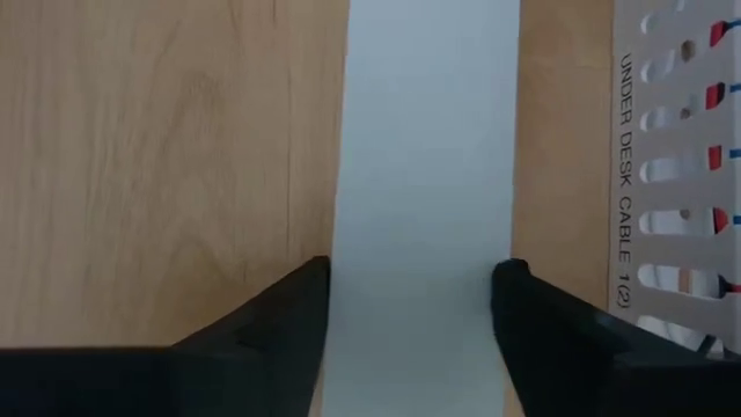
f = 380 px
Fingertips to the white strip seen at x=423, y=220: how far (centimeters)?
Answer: 1.7 cm
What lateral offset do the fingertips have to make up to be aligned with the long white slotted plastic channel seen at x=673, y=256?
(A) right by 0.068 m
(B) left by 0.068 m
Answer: A
